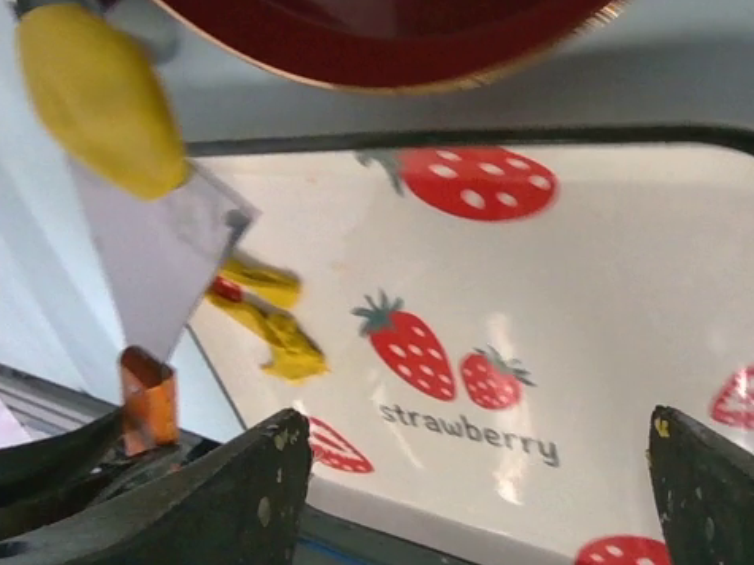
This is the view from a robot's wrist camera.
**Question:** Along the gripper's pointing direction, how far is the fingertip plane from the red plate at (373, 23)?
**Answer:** About 0.150 meters.

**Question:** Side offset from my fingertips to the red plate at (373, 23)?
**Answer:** Probably 0.036 meters left.

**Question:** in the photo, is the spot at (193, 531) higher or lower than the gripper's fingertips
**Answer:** The spot at (193, 531) is lower in the photo.

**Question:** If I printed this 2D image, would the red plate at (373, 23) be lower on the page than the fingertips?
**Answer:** No.

